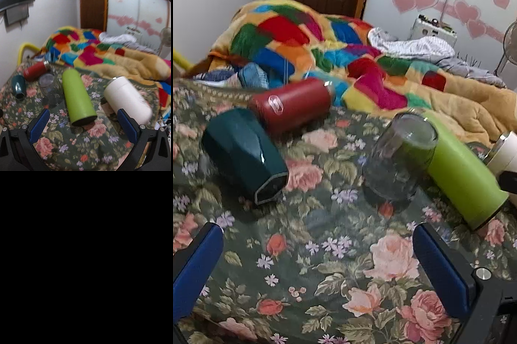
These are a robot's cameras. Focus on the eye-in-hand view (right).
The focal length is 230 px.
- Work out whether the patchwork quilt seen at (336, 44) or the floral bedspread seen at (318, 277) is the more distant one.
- The patchwork quilt is farther.
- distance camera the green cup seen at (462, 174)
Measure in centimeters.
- Depth: 24.6 cm.
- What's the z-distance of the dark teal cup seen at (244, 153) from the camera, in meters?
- 0.192 m, roughly.
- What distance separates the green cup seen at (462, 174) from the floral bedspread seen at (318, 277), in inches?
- Around 7.7 in.
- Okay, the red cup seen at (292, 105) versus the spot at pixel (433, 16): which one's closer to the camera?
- The red cup seen at (292, 105).
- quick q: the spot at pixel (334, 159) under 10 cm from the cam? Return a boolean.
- False
